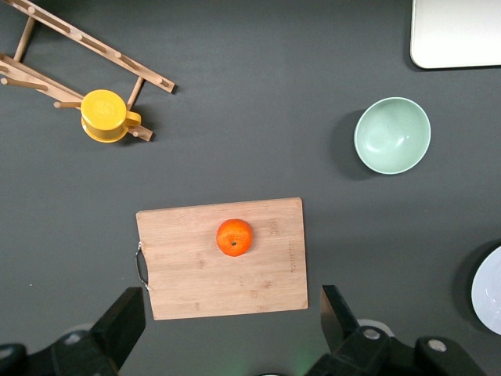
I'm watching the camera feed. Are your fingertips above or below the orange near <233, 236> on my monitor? The fingertips appear below the orange near <233, 236> in the picture.
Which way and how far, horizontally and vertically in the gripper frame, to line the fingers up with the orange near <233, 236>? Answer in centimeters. Shift 2.6 cm left and 5.7 cm down.
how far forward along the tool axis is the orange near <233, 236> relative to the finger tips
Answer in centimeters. 39.4 cm forward.
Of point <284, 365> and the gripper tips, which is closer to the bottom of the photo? Point <284, 365> is closer to the bottom edge than the gripper tips.
